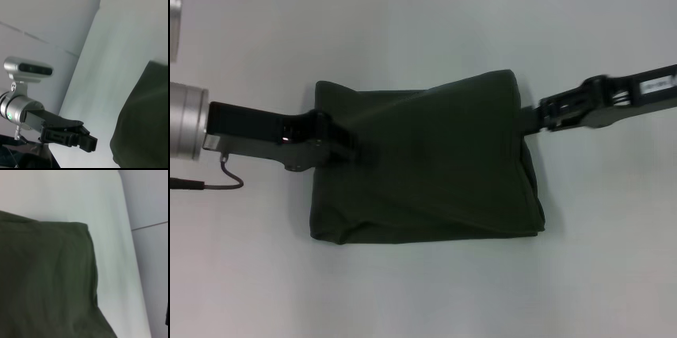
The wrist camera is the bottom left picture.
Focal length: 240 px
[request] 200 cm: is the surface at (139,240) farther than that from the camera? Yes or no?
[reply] No.
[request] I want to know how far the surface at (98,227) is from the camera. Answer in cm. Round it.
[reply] 54 cm.
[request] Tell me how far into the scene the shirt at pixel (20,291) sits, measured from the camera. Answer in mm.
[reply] 245 mm.
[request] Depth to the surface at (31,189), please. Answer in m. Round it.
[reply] 0.33 m.
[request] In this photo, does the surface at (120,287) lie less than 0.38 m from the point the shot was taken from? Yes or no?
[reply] No.
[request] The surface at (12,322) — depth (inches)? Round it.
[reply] 9 in.
